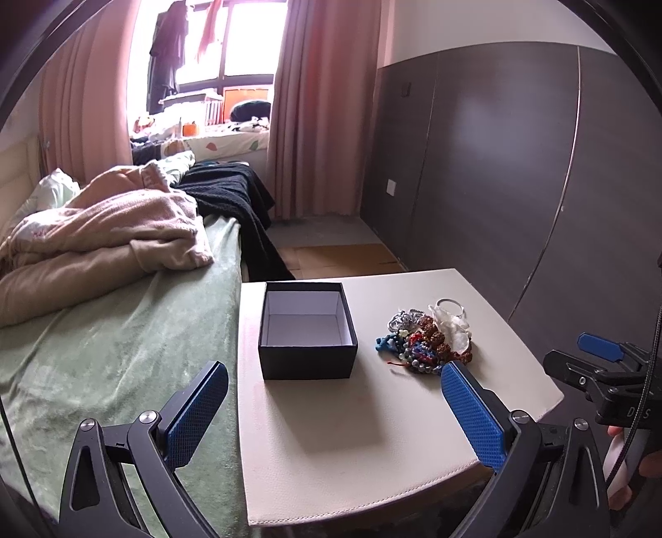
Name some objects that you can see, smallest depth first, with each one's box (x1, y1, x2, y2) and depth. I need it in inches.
- black open box: [258, 281, 358, 379], 13.3 in
- black blanket: [176, 163, 294, 281], 31.8 in

